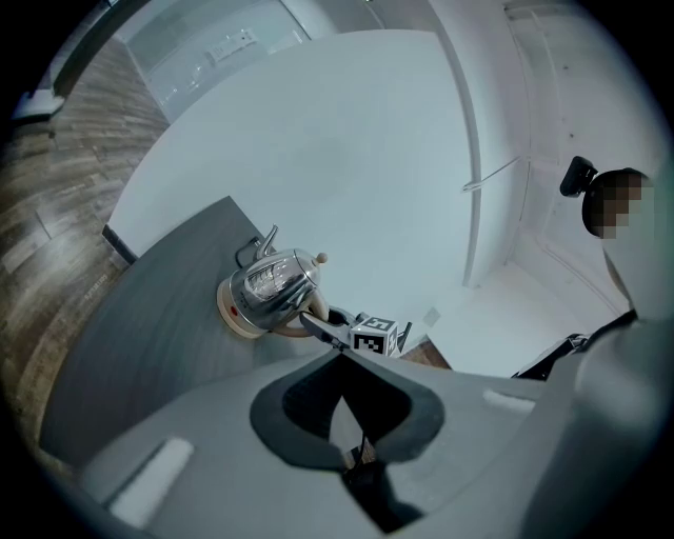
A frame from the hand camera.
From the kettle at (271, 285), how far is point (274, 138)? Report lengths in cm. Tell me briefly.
The distance separating the kettle at (271, 285) and point (274, 138) is roughly 59.0 centimeters.

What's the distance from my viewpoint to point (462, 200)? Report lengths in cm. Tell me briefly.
Point (462, 200) is at a depth of 93.2 centimeters.

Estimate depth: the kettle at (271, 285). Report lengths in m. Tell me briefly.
The kettle at (271, 285) appears at a camera distance of 0.293 meters.

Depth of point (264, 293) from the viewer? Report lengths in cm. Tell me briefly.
From where the picture was taken, point (264, 293) is about 28.9 centimeters away.

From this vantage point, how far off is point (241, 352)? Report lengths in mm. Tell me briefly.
Point (241, 352) has a depth from the camera of 262 millimeters.

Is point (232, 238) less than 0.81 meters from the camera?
yes

